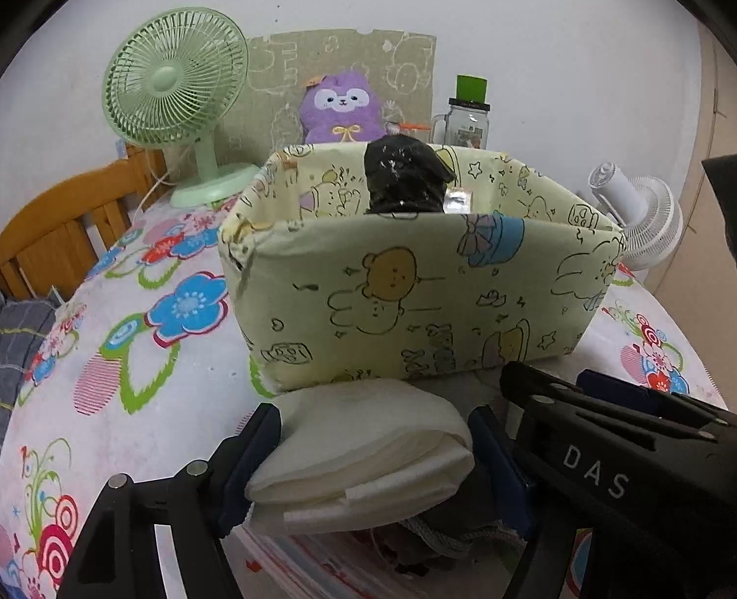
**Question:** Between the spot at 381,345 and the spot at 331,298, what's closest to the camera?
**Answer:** spot at 331,298

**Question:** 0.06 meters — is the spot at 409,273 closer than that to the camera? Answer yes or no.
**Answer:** No.

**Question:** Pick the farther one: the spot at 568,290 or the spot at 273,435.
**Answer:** spot at 568,290

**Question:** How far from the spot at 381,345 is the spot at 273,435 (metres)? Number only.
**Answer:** 0.062

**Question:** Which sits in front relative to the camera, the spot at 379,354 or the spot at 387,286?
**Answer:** spot at 387,286

